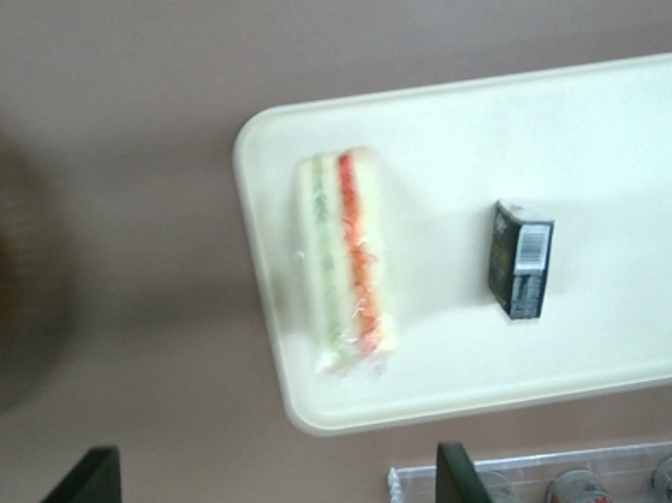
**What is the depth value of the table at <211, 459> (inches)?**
18.6 inches.

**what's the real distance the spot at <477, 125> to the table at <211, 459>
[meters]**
0.349 meters.

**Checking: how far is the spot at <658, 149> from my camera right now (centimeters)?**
39.0 centimeters.

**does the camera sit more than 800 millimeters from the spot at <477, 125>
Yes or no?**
No.

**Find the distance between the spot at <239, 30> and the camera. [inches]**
14.2 inches.

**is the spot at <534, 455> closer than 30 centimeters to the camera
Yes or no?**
No.

